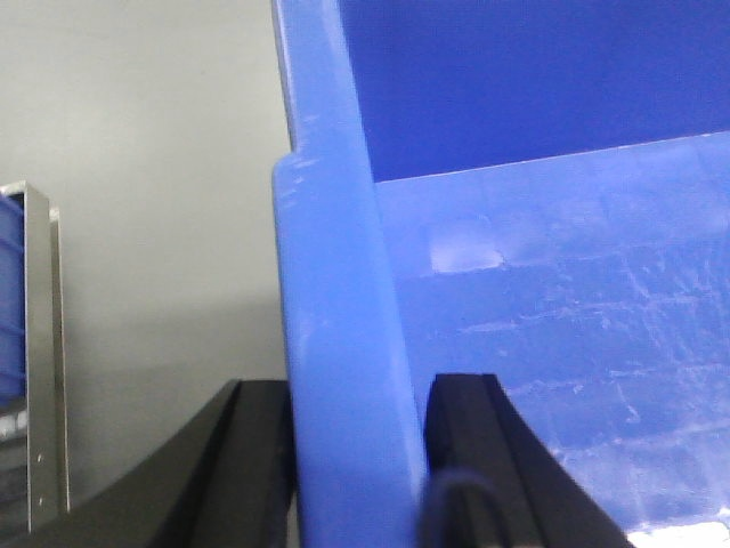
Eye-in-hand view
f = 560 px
Query: Estimate how far from the lens the surface at (568,22) is.
Result: about 23.8 cm
Query: Estimate how far from the lens the blue bin at pixel (548,344) is.
Result: about 27.8 cm
Query: Estimate how far from the lens the surface at (423,268) is.
Result: about 29.9 cm
Query: Estimate how far from the lens the surface at (295,222) is.
Result: about 11.7 cm
Query: Estimate how far from the lens the surface at (467,198) is.
Result: about 31.6 cm
Query: Estimate how far from the lens the surface at (578,71) is.
Result: about 26.2 cm
Query: Depth estimate for the surface at (470,234), please.
Result: about 30.6 cm
Query: In this picture, how far from the camera is the surface at (501,509)?
Result: about 7.4 cm
